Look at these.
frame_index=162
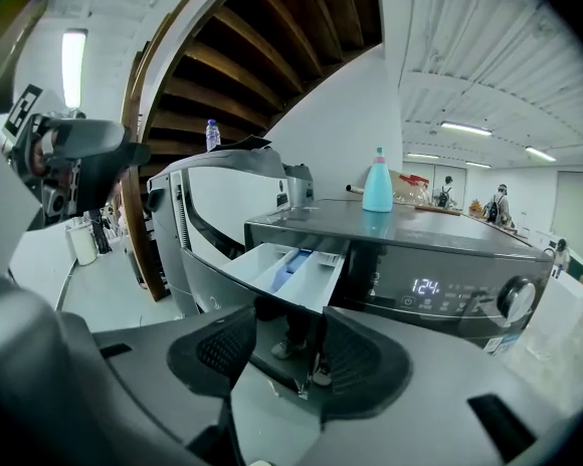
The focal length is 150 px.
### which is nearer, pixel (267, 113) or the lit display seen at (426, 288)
the lit display seen at (426, 288)

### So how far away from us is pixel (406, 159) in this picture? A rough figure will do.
4.2 m

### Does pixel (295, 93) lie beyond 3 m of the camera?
no

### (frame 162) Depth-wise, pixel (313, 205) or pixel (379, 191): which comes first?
pixel (379, 191)

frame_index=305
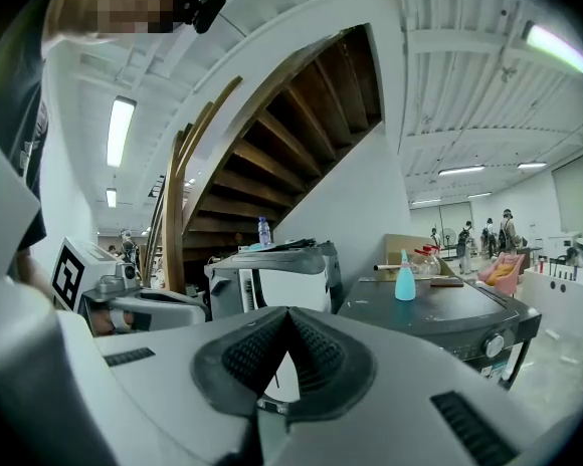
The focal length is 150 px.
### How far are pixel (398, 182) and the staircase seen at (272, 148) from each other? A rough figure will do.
1.5 m

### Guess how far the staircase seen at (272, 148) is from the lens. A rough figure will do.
1.2 m

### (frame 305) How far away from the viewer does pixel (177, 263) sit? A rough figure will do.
1.2 m

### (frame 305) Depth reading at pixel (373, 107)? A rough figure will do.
1.3 m

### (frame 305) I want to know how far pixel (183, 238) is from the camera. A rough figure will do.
1.3 m

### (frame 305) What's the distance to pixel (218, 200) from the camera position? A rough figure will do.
1.3 m

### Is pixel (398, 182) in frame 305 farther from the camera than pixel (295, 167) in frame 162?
yes

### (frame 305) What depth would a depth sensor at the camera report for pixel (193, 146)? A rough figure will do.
1.1 m

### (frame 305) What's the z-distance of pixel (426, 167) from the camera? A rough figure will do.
2.6 m

